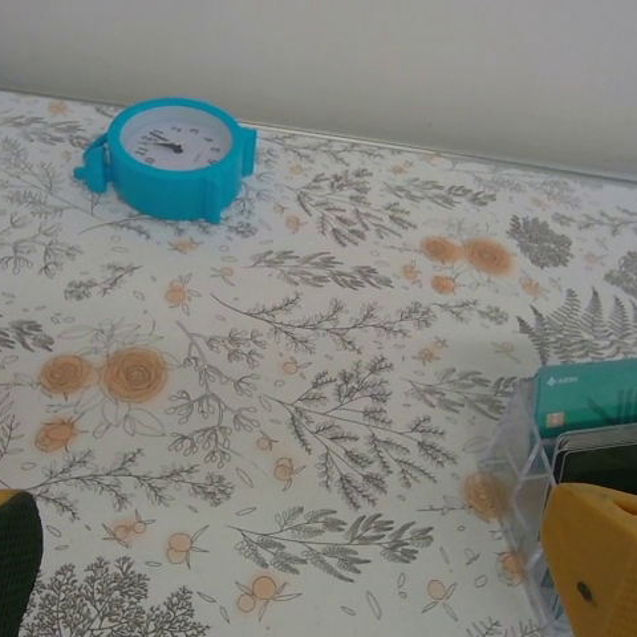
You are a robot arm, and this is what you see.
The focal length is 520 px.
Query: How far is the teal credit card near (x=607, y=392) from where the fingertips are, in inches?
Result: 10.2 inches
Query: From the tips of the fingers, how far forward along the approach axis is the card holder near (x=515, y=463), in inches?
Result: 6.0 inches
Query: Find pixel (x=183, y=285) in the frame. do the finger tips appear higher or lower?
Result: lower
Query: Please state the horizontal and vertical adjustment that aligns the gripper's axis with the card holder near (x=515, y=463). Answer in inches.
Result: right 4.9 inches, then down 4.7 inches
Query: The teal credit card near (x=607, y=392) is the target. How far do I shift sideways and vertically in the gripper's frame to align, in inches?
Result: right 6.9 inches, then down 3.4 inches
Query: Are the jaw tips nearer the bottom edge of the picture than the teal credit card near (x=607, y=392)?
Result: yes
